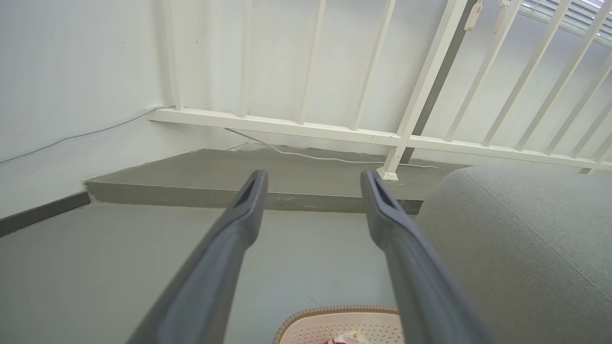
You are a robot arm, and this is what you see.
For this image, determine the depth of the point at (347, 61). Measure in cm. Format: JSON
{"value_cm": 89.1}

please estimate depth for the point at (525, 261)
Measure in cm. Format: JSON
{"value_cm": 37.9}

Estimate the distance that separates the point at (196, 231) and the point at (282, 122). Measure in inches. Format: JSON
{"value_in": 16.1}

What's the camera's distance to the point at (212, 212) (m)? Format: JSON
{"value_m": 0.707}

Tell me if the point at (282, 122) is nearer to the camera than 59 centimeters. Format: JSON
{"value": false}

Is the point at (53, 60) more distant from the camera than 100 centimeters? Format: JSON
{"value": false}

